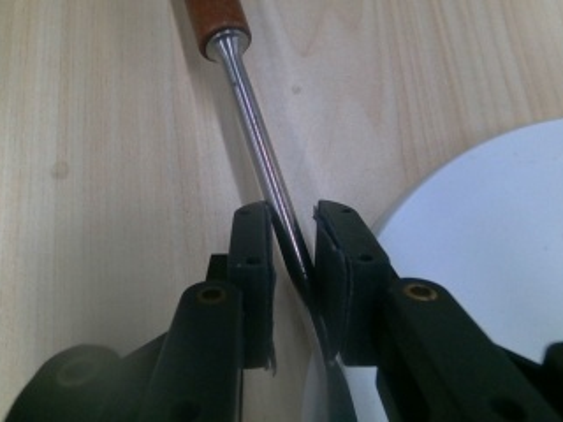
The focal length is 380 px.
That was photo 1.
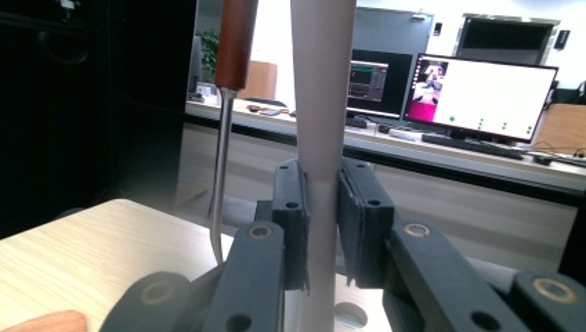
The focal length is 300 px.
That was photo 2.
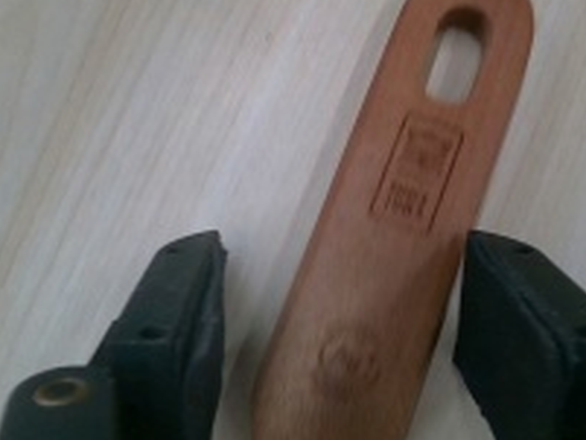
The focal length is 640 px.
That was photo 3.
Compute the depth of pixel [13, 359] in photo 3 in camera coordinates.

0.112 meters.

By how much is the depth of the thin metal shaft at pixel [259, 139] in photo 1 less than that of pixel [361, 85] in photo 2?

1.587 meters.

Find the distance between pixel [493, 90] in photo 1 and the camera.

0.146 meters.

